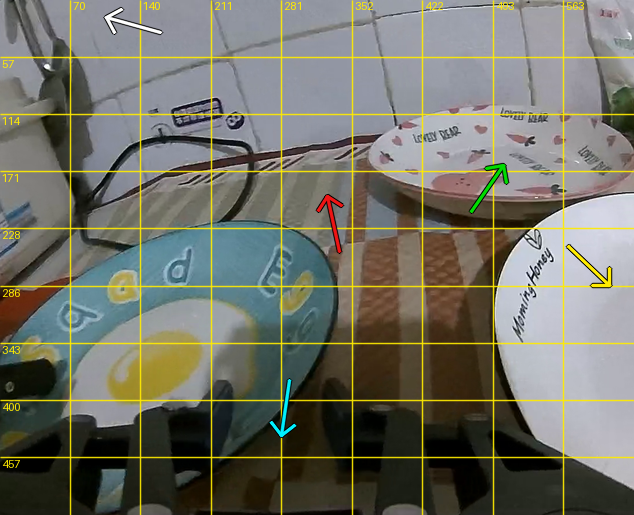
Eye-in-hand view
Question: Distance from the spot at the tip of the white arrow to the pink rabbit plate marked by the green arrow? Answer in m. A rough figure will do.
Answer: 0.44 m

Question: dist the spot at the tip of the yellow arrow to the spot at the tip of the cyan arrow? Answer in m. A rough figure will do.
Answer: 0.16 m

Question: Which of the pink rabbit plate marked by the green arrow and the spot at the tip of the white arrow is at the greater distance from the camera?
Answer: the spot at the tip of the white arrow

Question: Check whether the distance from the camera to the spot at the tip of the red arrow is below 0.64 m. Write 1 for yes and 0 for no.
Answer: 1

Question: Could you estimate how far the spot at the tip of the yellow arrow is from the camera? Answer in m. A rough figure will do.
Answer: 0.17 m

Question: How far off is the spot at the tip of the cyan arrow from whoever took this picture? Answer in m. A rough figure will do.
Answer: 0.16 m

